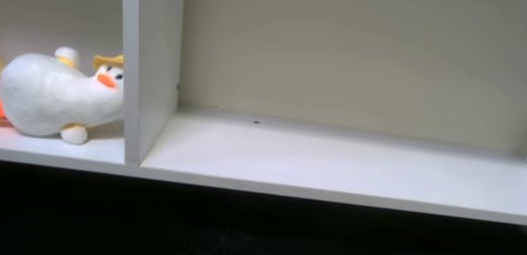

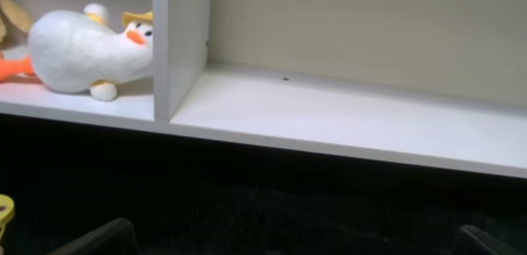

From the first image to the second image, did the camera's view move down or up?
Down

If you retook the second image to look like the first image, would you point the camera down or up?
Up

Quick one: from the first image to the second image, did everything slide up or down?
Up

